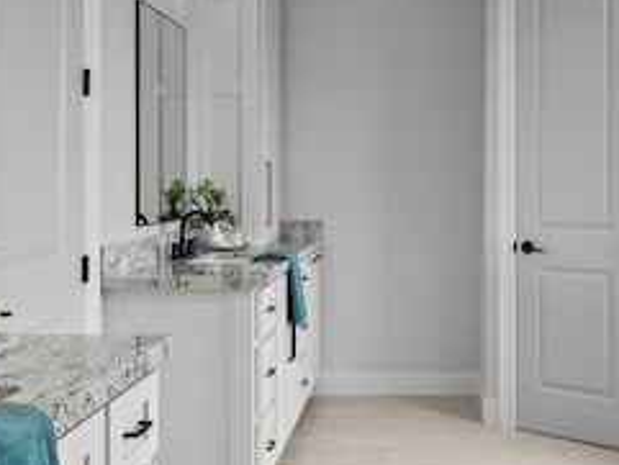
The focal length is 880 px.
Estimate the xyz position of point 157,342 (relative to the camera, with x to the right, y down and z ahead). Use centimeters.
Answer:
(-31, 23, 190)

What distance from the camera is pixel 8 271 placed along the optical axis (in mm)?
2378

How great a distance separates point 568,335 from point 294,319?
131 centimetres

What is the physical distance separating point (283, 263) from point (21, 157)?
4.72ft

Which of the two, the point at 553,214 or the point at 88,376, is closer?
the point at 88,376

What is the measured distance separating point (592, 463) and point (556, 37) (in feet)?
6.34

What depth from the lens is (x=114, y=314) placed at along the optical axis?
3.05 metres

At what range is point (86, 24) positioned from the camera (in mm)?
2804

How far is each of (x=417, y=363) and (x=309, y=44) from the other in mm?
1898

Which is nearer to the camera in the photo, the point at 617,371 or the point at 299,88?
the point at 617,371

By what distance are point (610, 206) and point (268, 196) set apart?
1.70m

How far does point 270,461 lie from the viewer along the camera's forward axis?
135 inches

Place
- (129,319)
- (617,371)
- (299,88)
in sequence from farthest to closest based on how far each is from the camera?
(299,88) > (617,371) > (129,319)

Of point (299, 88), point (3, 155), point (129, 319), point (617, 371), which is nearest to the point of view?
point (3, 155)

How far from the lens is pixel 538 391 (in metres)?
4.19

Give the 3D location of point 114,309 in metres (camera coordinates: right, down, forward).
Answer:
(-0.63, 0.25, 3.05)

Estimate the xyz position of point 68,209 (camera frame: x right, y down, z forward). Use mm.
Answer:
(-705, -73, 2731)

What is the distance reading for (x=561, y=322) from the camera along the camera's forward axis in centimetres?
408

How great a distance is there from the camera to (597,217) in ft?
12.8

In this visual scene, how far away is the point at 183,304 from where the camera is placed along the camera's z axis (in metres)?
3.08

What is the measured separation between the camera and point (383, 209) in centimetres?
495

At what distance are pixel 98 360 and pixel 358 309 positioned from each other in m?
3.36
